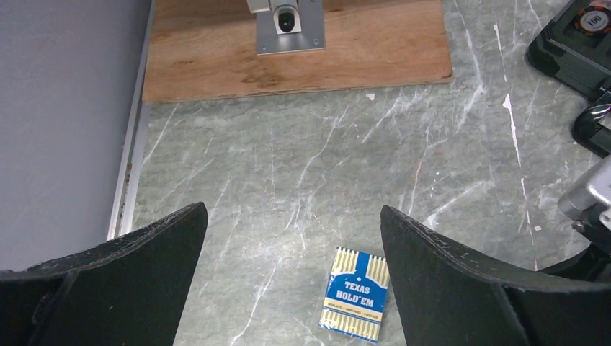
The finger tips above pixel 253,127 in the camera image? No.
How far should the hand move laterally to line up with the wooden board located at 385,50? 4.5 inches to the right.
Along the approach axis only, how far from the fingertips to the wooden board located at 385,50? 12.9 inches.
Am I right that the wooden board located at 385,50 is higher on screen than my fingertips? Yes.
